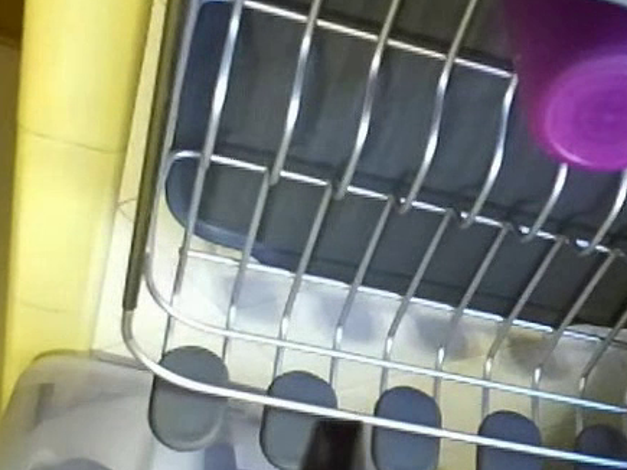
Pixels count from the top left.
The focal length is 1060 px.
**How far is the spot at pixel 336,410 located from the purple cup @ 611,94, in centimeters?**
26.4 centimeters

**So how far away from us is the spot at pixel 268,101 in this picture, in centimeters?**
49.1 centimeters

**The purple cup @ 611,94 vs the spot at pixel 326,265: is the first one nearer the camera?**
Yes

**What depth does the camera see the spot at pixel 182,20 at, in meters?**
0.385 meters

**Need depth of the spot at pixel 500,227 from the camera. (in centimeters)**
52.9 centimeters

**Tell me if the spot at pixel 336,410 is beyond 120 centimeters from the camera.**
No

